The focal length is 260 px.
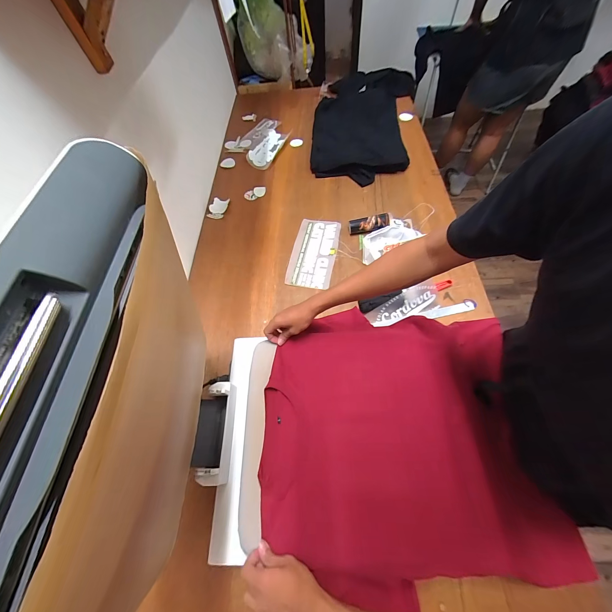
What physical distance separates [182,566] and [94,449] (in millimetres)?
307

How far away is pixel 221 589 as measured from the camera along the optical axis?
0.498 meters

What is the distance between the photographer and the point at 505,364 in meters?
0.551

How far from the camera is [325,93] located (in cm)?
138.9

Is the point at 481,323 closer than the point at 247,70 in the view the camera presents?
Yes

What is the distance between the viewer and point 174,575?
1.667ft

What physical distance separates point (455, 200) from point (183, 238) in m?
2.084

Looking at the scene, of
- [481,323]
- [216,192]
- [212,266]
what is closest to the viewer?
[481,323]

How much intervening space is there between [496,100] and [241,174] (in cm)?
152.2

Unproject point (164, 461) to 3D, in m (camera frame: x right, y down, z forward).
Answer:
(-0.259, 0.283, 0.479)

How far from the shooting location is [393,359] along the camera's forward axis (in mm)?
578

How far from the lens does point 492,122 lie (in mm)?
1657

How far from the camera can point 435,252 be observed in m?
0.441

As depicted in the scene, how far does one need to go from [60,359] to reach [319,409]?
44.4cm

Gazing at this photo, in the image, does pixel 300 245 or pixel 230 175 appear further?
pixel 230 175

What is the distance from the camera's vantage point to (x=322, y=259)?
85.5 centimetres

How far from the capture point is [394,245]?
831mm

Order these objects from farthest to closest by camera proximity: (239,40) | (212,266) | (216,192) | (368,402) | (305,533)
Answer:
(239,40)
(216,192)
(212,266)
(368,402)
(305,533)

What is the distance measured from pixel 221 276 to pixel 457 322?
0.702 meters

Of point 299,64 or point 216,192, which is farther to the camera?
point 299,64

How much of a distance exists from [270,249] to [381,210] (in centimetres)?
45.3

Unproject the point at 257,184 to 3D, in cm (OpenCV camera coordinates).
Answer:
(-19.7, -49.5, 106.7)

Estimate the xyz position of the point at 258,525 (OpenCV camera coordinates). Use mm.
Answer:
(-82, 379, 454)
